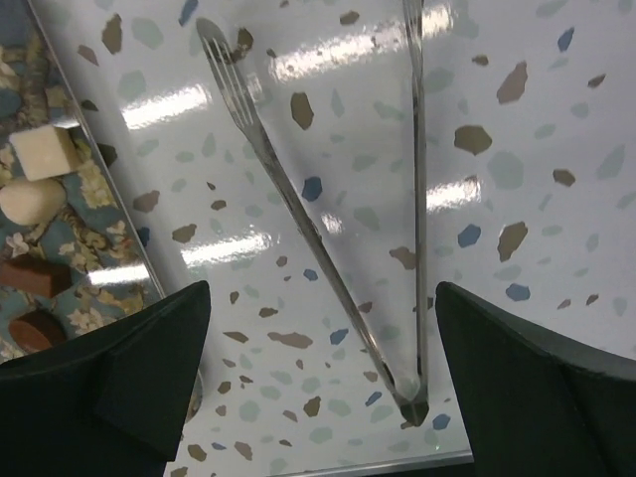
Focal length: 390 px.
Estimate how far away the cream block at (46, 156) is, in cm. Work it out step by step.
True size ≈ 2.7 cm
Endpoints: (39, 127), (51, 176)
Size in the image = sqrt((51 - 39)^2 + (176 - 127)^2) = 50 px
Depth = focal length * true size / size in the image = 390 * 2.7 / 50 = 21.1 cm
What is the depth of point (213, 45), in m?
0.215
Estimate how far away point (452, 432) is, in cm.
29.1
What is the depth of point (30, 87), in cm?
22.5
